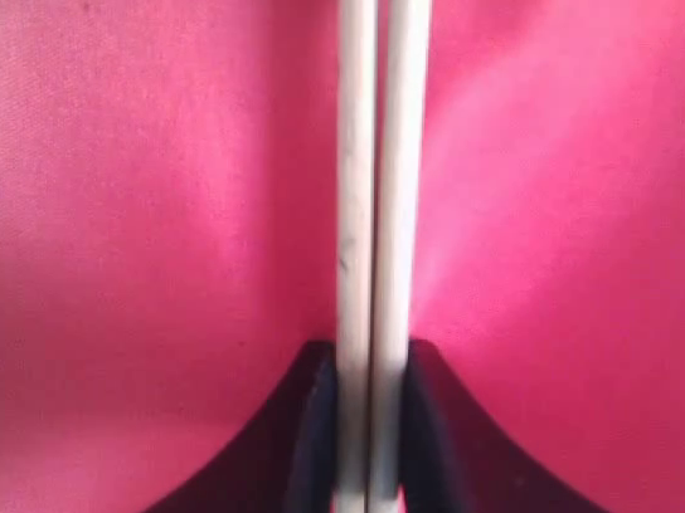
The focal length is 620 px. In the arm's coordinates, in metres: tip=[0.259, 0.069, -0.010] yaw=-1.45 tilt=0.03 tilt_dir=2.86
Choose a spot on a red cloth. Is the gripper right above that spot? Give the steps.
Red cloth: at (150, 76)
Going straight down, the gripper lands at: (372, 388)
Gap right in the picture ≈ -0.036 m
Gap up in the picture ≈ 0.059 m
Picture right, in the arm's axes = (cos(yaw), sin(yaw)) = (cos(-1.45), sin(-1.45)) = (0.121, -0.993)
Picture up, in the arm's axes = (-sin(yaw), cos(yaw)) = (0.993, 0.121)
Move = gap right × picture right + gap up × picture up = -0.036 × (0.121, -0.993) + 0.059 × (0.993, 0.121) = (0.054, 0.043) m
Goal = tip + move = (0.259, 0.069) + (0.054, 0.043) = (0.313, 0.112) m
Distance to move = √(0.054² + 0.043²) = 0.069 m
Lined up (within 0.02 m)? 0.069 ≥ 0.02, so no
